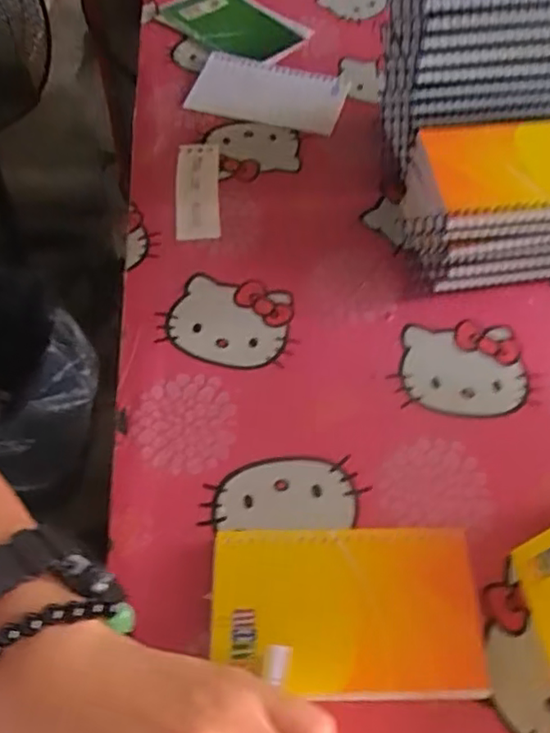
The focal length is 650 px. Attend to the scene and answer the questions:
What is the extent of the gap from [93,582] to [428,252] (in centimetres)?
28.7

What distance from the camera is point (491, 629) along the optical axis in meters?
0.31

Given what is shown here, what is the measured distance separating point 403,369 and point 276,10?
1.438ft

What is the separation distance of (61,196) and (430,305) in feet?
4.92

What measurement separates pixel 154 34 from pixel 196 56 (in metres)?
0.06

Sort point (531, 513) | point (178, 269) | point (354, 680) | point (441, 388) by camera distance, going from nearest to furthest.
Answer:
point (354, 680)
point (531, 513)
point (441, 388)
point (178, 269)

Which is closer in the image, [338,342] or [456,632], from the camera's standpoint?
[456,632]

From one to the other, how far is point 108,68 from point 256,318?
2.068 ft

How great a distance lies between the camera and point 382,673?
29.6 centimetres

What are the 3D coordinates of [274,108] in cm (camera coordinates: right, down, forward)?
(0.0, -22.7, 58.2)

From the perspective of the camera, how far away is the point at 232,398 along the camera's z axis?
397mm

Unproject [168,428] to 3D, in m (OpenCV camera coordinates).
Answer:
(-0.063, 0.037, 0.384)

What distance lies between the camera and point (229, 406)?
393 mm

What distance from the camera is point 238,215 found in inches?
19.33

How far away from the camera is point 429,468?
367mm

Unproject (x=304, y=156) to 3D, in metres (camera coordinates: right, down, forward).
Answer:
(0.024, -0.169, 0.529)

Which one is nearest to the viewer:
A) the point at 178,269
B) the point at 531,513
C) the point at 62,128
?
the point at 531,513

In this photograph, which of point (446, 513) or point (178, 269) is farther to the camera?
point (178, 269)

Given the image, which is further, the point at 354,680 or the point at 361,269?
the point at 361,269

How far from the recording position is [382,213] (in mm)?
489

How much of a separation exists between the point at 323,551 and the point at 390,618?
0.153 feet

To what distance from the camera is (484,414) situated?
0.39 meters

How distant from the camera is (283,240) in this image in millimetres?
478
